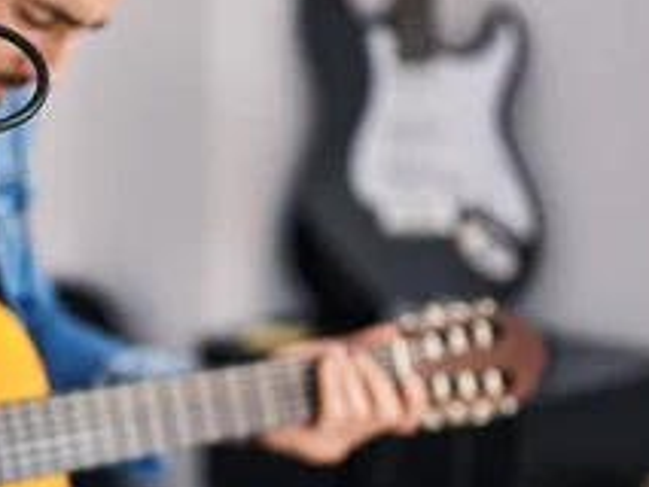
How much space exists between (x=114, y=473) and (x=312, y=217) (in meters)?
0.53

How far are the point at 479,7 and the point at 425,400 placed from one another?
1.25 m

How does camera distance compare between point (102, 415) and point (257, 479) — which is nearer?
point (102, 415)

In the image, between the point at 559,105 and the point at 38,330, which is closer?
the point at 38,330

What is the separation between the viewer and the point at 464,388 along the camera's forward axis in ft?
7.74

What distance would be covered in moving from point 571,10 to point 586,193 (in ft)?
0.94

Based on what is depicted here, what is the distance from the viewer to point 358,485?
305 cm

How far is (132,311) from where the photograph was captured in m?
3.45

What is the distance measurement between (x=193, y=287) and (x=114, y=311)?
170 mm

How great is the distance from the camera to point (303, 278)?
3.40 meters

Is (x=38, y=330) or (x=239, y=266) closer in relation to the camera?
(x=38, y=330)

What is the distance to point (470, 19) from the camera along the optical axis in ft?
11.3

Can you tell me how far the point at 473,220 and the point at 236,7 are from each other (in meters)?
0.51

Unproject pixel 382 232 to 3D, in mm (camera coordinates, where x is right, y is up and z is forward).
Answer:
(91, 17, 3294)

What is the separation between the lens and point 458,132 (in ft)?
10.9

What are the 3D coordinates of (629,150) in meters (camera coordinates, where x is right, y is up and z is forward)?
(0.47, 0.14, 3.24)

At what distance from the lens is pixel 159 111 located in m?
3.36

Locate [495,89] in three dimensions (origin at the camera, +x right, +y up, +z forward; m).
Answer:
(0.27, 0.24, 3.30)

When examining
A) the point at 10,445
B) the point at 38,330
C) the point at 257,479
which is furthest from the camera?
the point at 257,479

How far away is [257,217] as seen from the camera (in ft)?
11.1

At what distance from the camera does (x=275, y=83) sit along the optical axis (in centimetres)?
336

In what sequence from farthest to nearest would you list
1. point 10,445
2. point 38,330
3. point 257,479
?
point 257,479, point 38,330, point 10,445

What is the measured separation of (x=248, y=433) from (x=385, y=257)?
109 cm
